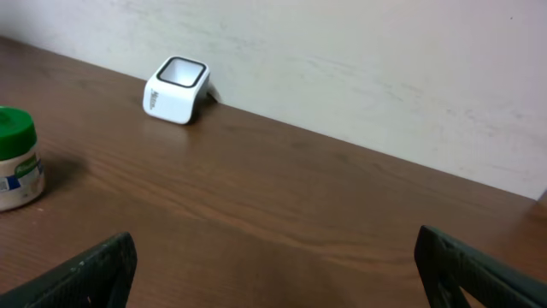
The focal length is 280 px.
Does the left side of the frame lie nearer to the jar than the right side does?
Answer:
yes
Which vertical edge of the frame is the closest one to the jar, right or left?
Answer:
left
